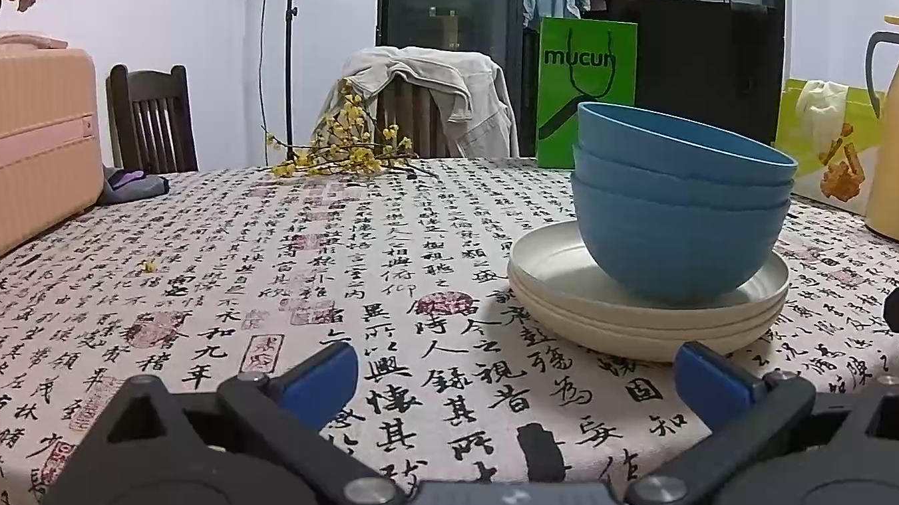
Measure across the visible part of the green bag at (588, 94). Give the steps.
Actual size ~ 17.5 cm
Endpoints: (537, 92), (634, 96)
Apparent size = sqrt((634 - 537)**2 + (96 - 92)**2) = 97 px
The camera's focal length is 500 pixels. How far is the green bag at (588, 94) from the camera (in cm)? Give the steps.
Depth = focal length * actual size / apparent size = 500 * 17.5 / 97 = 90.2 cm
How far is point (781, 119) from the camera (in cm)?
78.6
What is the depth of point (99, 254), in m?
0.388
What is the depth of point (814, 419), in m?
0.079
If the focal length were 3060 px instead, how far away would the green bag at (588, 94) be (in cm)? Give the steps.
Depth = focal length * actual size / apparent size = 3060 * 17.5 / 97 = 552.1 cm
